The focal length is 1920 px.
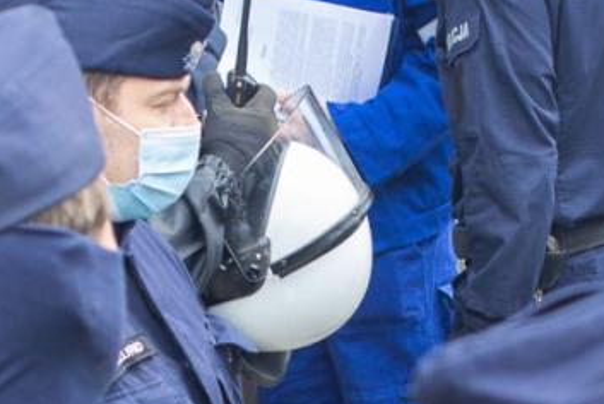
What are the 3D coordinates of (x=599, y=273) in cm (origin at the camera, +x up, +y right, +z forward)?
(-15, 61, 398)

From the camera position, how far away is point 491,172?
12.5 feet

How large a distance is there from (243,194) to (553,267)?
0.90 metres

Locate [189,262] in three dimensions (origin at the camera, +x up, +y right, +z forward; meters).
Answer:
(-0.10, -0.18, 3.15)

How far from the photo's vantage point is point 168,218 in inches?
122

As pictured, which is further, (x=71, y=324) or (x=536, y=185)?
(x=536, y=185)

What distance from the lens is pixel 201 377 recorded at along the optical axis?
2335mm

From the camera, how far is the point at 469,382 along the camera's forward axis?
1.49 meters

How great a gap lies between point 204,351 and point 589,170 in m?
1.73

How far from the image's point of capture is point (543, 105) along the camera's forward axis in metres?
3.83

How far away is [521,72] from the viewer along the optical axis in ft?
12.5

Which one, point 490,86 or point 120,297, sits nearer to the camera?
point 120,297

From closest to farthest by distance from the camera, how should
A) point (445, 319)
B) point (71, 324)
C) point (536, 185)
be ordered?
point (71, 324) < point (536, 185) < point (445, 319)

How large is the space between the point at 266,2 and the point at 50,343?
2773 millimetres

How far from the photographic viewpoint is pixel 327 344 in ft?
14.5

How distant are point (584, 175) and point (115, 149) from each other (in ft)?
5.37

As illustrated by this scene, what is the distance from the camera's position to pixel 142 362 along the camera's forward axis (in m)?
2.24

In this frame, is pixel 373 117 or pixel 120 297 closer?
pixel 120 297

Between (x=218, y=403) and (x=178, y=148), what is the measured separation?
1.39 ft

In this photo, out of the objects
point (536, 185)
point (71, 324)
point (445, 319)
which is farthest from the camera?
point (445, 319)

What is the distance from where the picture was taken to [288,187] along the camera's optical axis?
3420 mm

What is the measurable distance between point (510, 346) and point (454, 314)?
115 inches

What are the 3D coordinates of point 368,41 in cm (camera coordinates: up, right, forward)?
(37, 15, 440)
